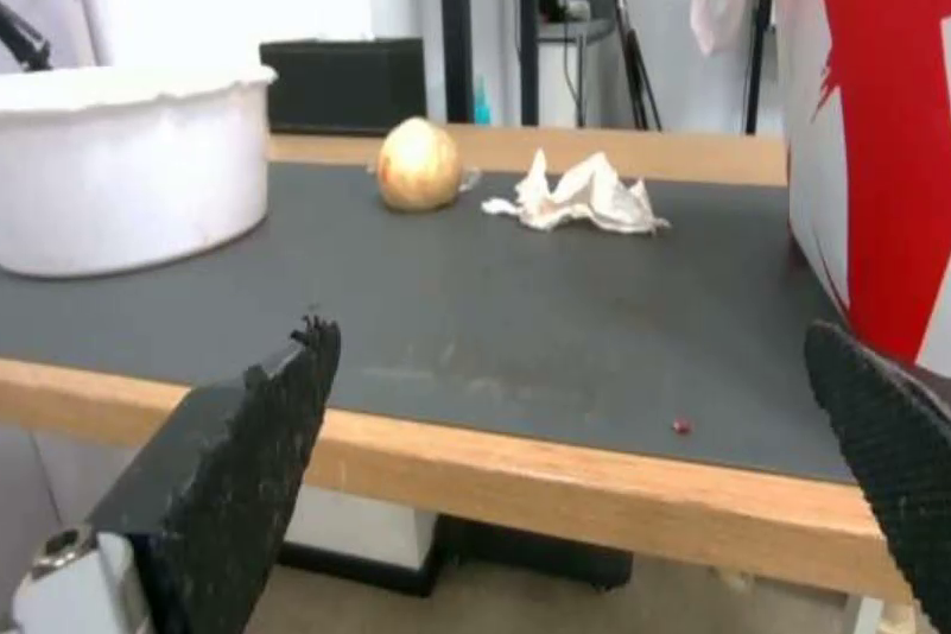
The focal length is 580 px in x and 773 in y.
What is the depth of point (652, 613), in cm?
117.6
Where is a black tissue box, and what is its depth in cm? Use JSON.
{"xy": [337, 88], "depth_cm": 82.4}
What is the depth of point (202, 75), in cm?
55.1
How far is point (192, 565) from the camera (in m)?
0.076
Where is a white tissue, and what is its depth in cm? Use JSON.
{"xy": [590, 191], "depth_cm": 48.2}
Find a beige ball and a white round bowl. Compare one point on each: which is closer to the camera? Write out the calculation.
Beige ball: pixel (420, 162), depth ~ 50.2 cm
White round bowl: pixel (112, 167), depth ~ 38.2 cm
Depths: 38.2 < 50.2
Answer: white round bowl
